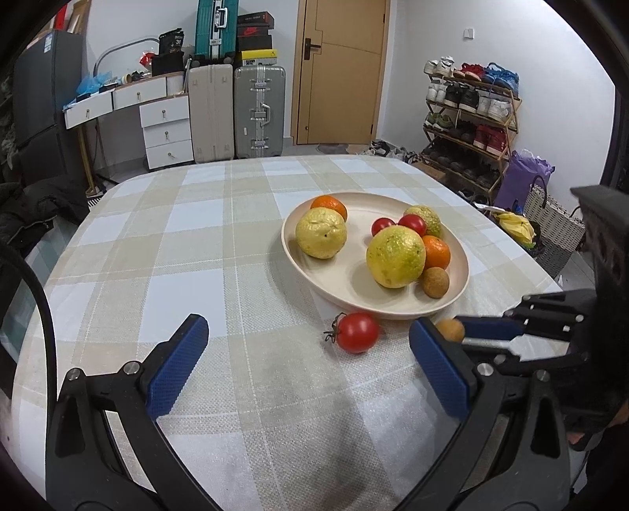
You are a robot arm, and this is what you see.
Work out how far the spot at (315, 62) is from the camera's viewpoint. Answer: 171.5 centimetres
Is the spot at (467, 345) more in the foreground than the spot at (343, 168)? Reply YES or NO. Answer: YES
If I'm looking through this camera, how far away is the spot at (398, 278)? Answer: 18.0 centimetres
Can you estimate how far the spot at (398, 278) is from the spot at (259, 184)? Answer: 27.3 centimetres
